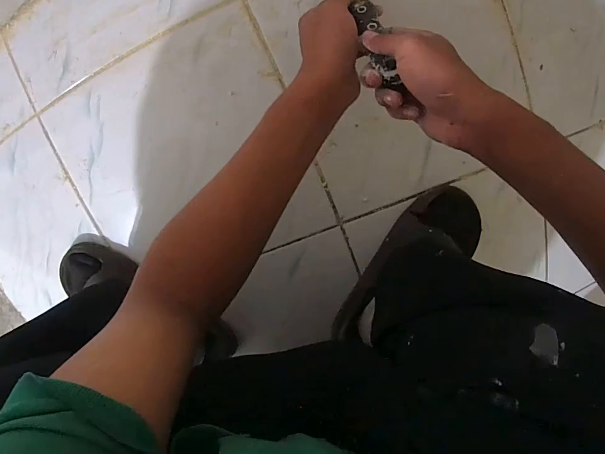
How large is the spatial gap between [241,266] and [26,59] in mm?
387

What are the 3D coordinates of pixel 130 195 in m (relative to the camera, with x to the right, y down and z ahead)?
(-0.214, -0.040, 0.450)

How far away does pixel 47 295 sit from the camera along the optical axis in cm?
50.4

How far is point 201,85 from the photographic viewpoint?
405mm

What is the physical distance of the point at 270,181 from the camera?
296 mm

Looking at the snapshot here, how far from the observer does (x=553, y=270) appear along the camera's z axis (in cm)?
54.2

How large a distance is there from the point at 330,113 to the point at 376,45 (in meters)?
0.070

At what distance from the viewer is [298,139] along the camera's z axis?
0.297 metres

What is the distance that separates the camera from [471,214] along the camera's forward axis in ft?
1.527

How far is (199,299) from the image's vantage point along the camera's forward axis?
284 mm

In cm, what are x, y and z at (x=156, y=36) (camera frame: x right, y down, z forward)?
(-16.0, -21.7, 37.6)

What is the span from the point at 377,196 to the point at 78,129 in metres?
0.383

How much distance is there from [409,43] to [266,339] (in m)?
0.435

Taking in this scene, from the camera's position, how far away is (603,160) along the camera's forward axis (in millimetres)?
461

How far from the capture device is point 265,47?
15.45 inches

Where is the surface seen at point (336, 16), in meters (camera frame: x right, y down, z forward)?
(0.031, -0.173, 0.284)
